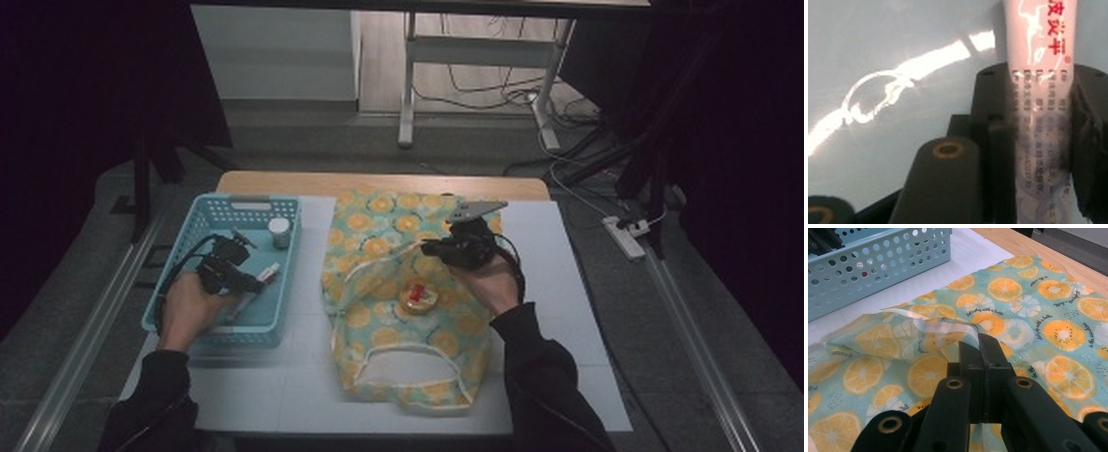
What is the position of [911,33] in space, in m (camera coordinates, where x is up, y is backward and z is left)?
(0.024, -0.117, 0.013)

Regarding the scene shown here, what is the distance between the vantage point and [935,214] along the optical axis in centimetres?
6.0

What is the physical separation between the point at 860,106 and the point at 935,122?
0.023 metres

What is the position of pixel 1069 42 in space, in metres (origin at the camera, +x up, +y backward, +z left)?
(0.017, -0.088, -0.027)

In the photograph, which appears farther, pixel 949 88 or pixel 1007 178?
pixel 949 88

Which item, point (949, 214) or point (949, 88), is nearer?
point (949, 214)

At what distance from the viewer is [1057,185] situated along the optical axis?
0.300ft

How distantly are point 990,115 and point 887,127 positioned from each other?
4.4cm

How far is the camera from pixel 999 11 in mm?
116

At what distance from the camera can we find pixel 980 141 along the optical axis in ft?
0.261

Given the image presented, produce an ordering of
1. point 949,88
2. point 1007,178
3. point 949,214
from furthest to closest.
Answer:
1. point 949,88
2. point 1007,178
3. point 949,214

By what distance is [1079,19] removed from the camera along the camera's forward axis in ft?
0.374

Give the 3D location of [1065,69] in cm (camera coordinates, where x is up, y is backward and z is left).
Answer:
(1.0, -8.8, -2.6)

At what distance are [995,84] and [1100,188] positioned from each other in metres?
0.036

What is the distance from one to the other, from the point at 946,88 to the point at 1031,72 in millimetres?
34

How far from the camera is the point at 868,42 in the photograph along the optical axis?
11.7 centimetres

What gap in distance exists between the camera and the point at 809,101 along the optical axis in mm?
117

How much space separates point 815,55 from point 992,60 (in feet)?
0.171

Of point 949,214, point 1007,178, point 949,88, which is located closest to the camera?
point 949,214

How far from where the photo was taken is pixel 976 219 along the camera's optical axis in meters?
0.061

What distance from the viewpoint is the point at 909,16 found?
0.117m

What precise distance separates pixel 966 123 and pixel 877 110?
0.037 meters

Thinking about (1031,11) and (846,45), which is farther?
(846,45)
